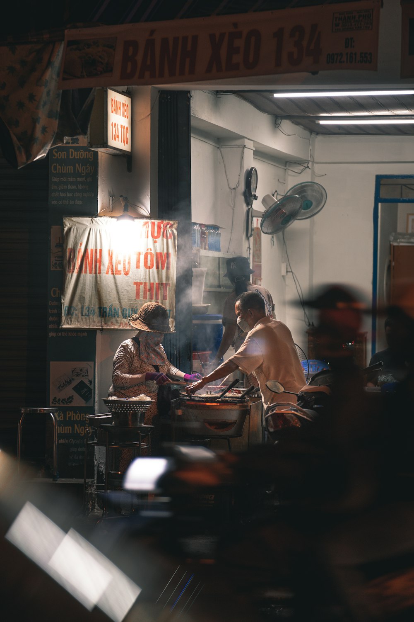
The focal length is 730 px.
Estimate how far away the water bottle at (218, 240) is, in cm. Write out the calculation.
Endpoints: (218, 226), (218, 251)
Actual size ≈ 33.3 cm
Size in pixels = 251 - 226 = 25 px
Distance from the camera = focal length * actual size / size in pixels = 730 * 33.3 / 25 = 972.4 cm
